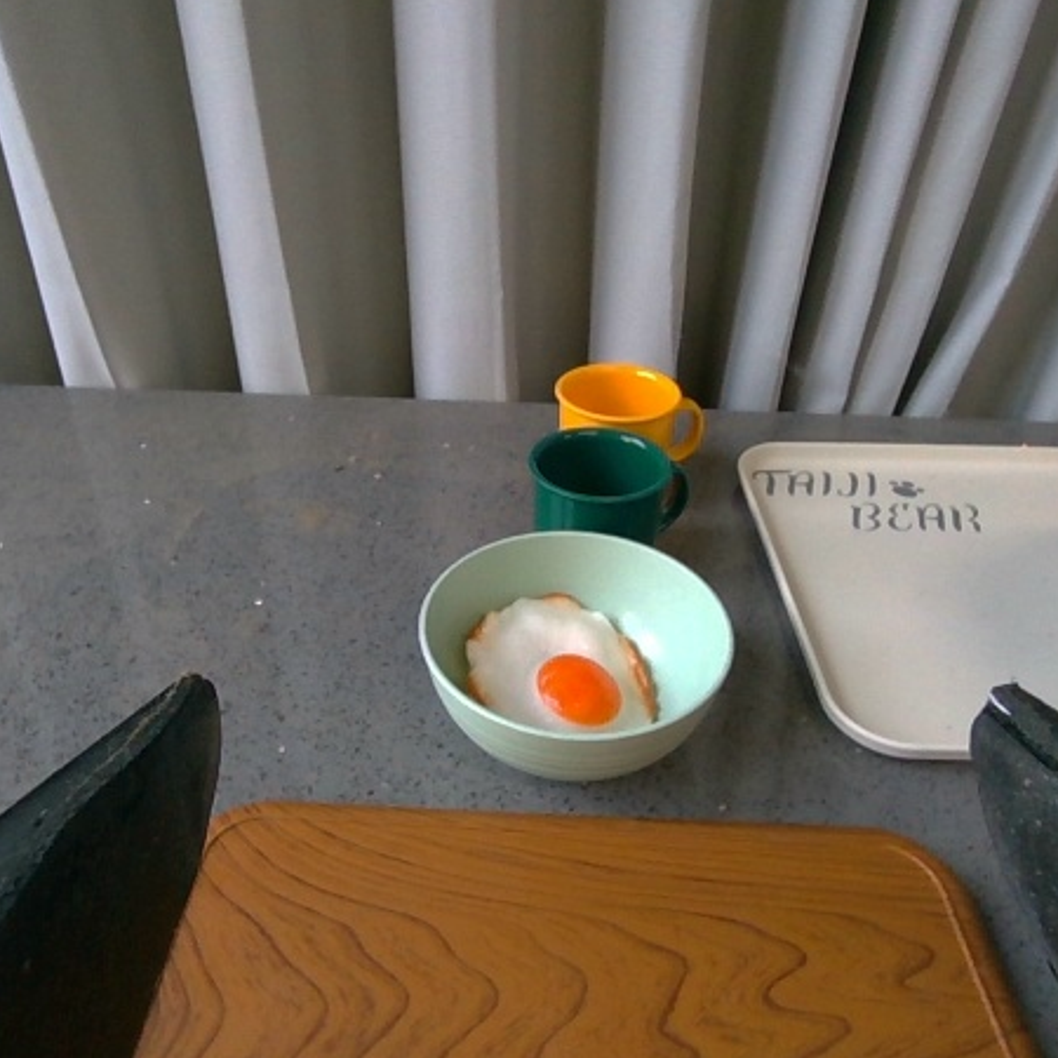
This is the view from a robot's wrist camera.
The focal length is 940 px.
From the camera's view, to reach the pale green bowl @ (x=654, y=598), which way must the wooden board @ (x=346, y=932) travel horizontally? Right.
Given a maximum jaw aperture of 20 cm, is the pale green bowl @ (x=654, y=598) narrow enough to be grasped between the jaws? Yep.
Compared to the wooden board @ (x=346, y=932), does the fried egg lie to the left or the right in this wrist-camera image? Right.
